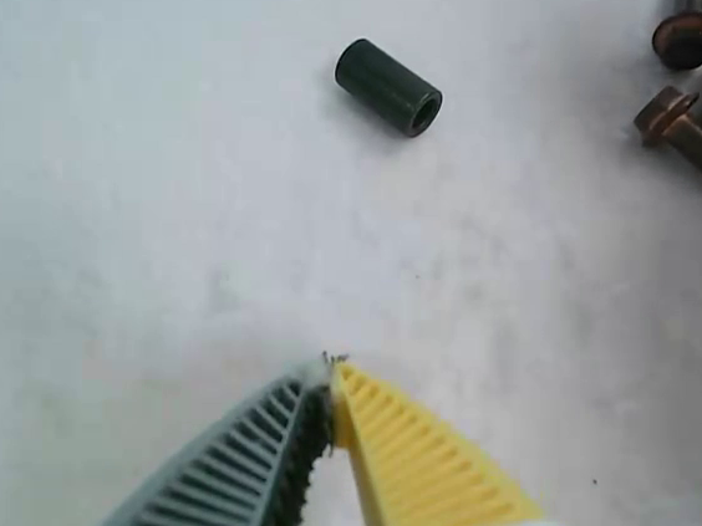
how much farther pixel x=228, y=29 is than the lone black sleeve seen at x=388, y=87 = 4 cm.
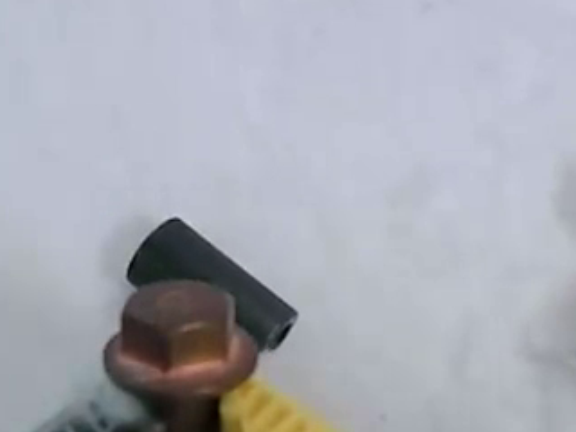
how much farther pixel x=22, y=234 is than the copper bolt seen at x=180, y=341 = 9 cm.
